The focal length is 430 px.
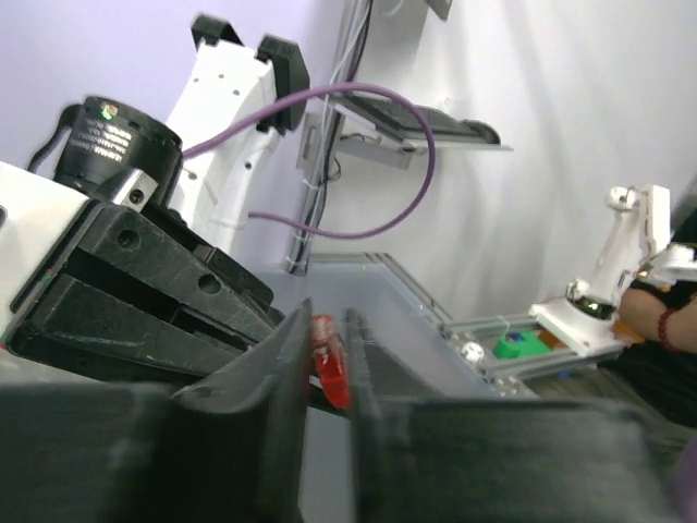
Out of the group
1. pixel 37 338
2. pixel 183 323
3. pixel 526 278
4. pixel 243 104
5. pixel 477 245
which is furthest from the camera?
pixel 526 278

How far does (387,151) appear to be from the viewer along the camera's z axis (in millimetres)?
827

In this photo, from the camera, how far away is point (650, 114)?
1.373 meters

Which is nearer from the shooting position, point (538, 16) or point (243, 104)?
point (243, 104)

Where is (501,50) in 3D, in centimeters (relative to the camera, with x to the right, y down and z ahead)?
(36.2, -50.0, 99.0)

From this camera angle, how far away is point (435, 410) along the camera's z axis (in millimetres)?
32

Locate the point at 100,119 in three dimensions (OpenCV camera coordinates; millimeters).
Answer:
(-130, -76, 222)

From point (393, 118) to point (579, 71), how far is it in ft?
2.620

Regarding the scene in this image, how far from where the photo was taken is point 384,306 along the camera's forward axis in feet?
2.846

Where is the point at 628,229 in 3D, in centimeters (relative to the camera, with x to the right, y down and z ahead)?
(54.7, -6.8, 81.9)

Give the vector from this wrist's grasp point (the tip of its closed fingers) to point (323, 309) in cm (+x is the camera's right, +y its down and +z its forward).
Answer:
(-3.7, 6.7, 64.9)

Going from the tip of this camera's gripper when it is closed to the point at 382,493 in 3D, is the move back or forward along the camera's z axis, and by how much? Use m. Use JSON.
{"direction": "back", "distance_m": 0.110}

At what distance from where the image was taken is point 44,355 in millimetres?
140

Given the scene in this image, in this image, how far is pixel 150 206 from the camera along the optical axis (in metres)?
0.177

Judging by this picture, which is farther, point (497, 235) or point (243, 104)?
point (497, 235)

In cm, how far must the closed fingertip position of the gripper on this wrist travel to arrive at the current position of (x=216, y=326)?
4.7

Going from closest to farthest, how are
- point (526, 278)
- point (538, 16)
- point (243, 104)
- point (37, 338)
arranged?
1. point (37, 338)
2. point (243, 104)
3. point (538, 16)
4. point (526, 278)

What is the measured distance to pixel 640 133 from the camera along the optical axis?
4.597 feet

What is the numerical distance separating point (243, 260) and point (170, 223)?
668mm

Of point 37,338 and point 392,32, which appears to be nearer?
point 37,338

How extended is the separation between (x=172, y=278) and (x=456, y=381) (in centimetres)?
64.4

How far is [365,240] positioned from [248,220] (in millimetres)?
368

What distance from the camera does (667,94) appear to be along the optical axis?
1355 mm

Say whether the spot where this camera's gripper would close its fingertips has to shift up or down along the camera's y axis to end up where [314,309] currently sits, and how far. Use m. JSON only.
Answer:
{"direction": "down", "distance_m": 0.066}

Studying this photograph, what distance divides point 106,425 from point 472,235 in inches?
51.89

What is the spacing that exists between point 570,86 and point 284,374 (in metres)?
1.329

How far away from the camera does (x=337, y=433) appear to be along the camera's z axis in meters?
0.545
